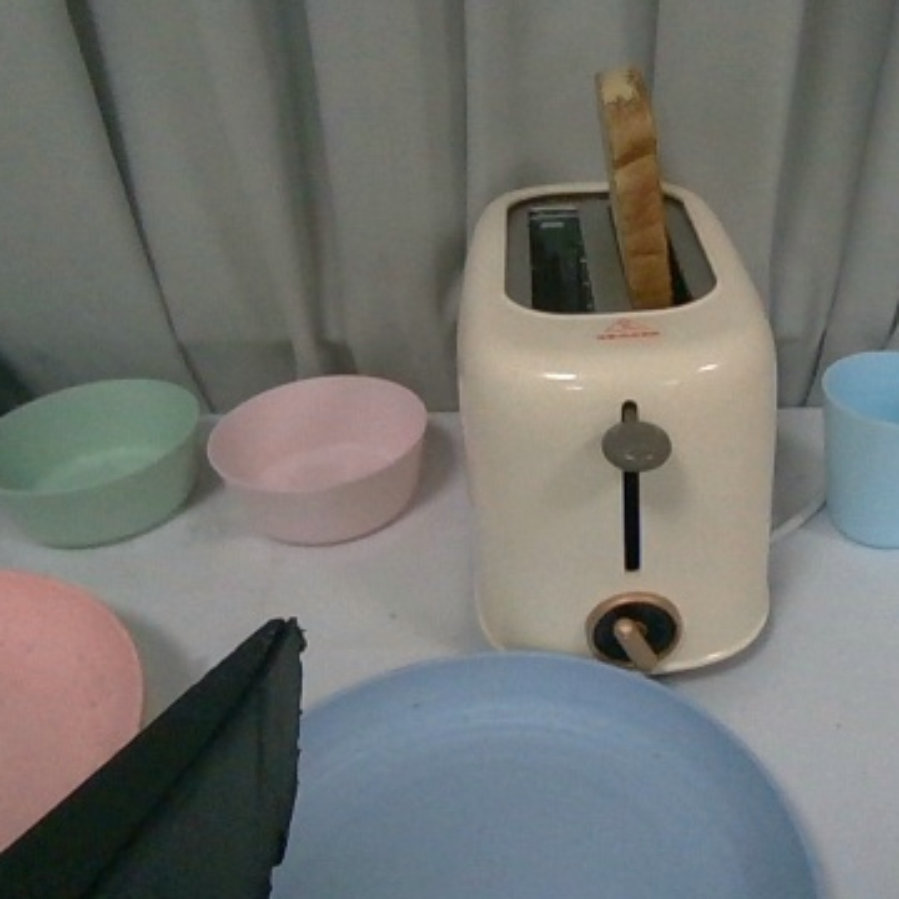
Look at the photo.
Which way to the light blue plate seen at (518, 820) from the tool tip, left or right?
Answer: Left
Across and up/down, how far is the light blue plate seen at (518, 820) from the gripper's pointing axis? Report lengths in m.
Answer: 0.035 meters left, 0.254 meters down
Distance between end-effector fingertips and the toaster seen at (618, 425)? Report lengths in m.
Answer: Roughly 0.259 meters
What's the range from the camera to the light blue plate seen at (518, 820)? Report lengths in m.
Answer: Roughly 0.373 meters
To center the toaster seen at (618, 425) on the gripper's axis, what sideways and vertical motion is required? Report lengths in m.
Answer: 0.002 meters right, 0.118 meters down
